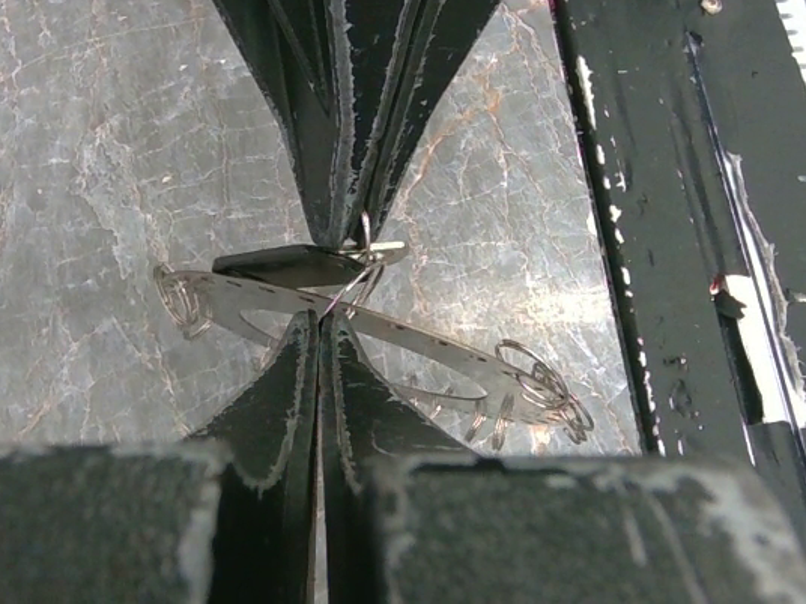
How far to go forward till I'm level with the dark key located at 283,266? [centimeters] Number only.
2.0

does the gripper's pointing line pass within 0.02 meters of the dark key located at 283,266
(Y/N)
Y.

